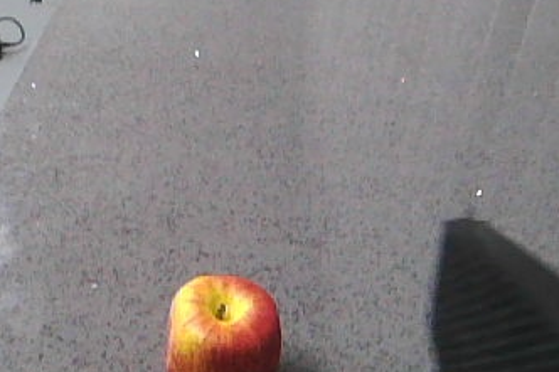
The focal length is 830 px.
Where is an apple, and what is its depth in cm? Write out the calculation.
Location: (224, 332)
Edge pixels: (167, 344), (280, 344)
Span in the image = 280 - 167 = 113 px
Physical span ~ 6.4 cm
Depth = focal length * physical span / span in the image = 830 * 6.4 / 113 = 47.0 cm
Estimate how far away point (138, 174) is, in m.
0.711
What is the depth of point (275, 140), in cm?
76.7
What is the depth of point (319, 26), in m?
0.999
